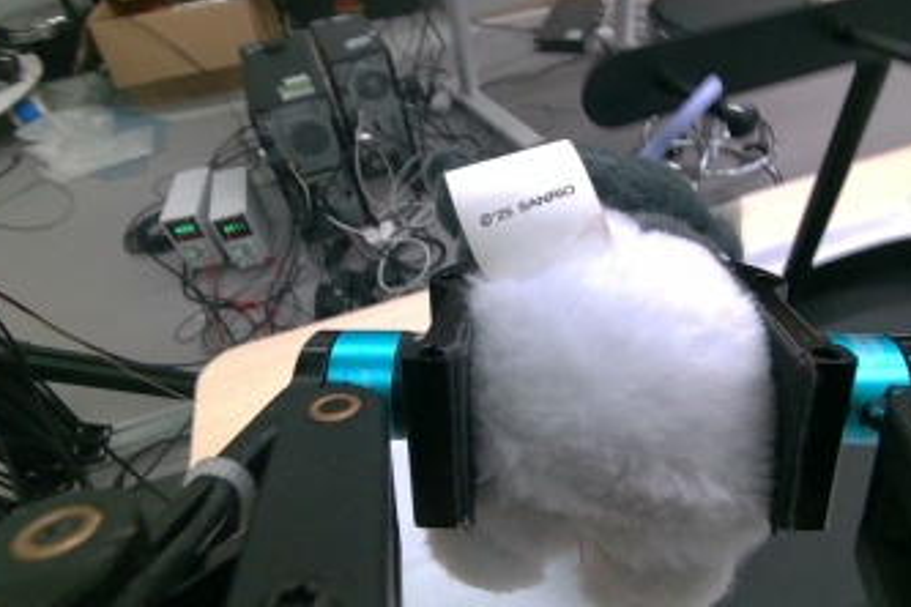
The estimated width of the white sewn-in label near 526,203 is 2.1 centimeters.
The photo places the white plush toy at a depth of 7.8 centimeters.
Seen from the camera, the white sewn-in label near 526,203 lies at a depth of 9.2 centimeters.
